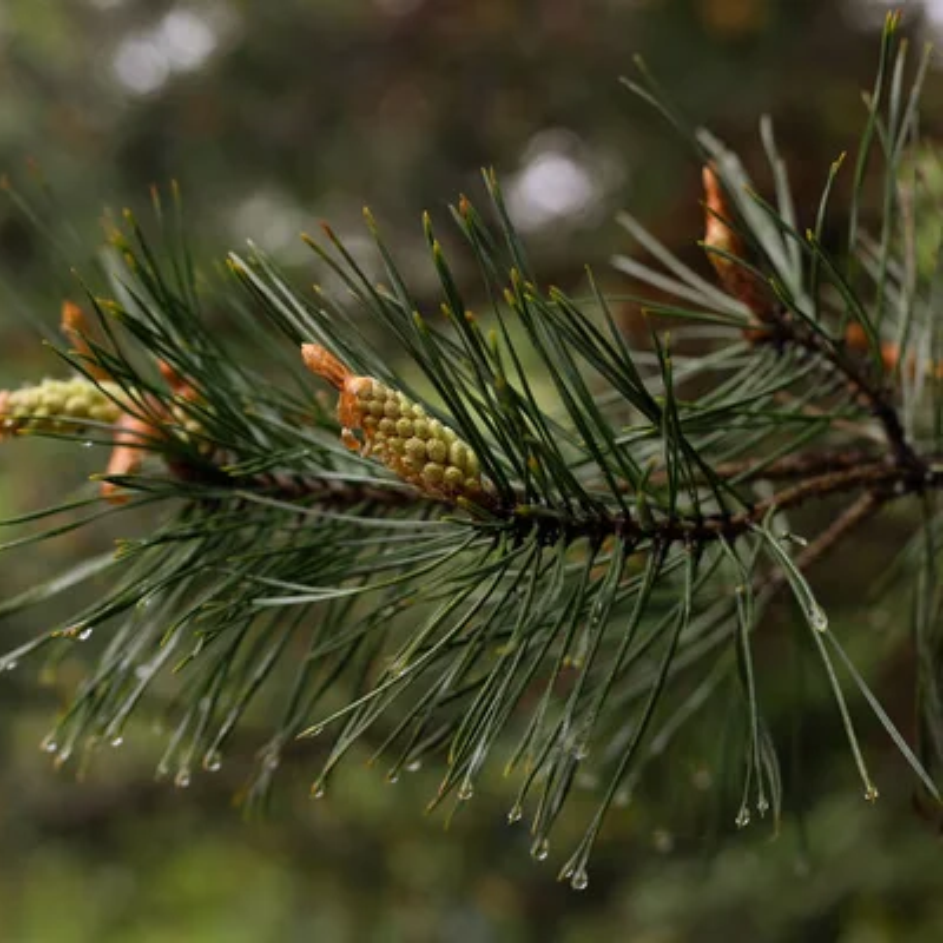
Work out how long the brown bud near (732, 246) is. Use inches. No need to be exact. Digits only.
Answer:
1
